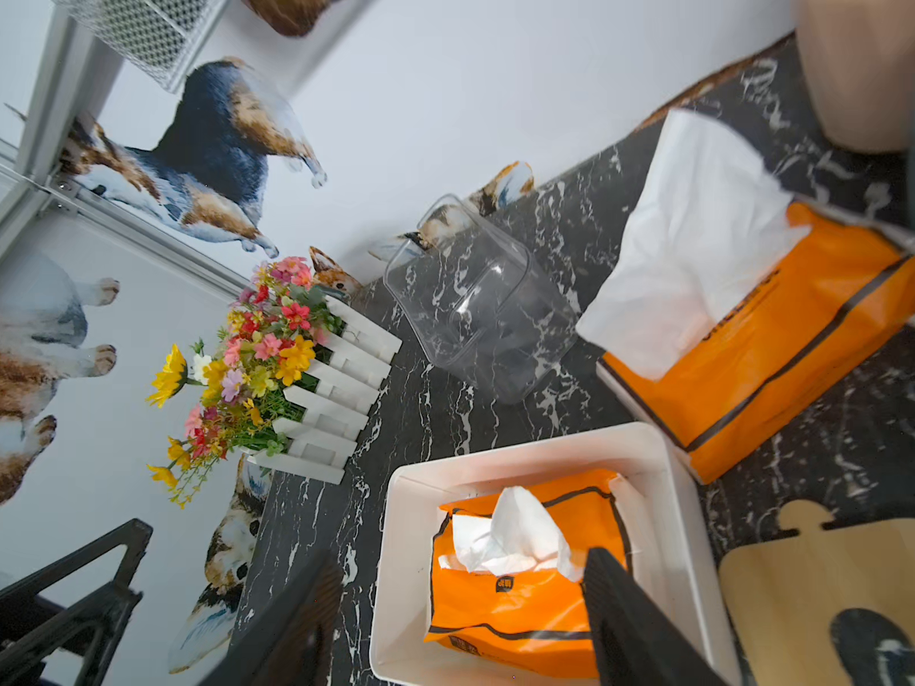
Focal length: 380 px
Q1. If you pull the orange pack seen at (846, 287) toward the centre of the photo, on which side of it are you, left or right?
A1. left

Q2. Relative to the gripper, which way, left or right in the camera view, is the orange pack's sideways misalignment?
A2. right

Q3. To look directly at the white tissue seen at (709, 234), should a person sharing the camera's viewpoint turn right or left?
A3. right

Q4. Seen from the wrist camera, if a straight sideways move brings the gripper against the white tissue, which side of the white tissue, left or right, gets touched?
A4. left

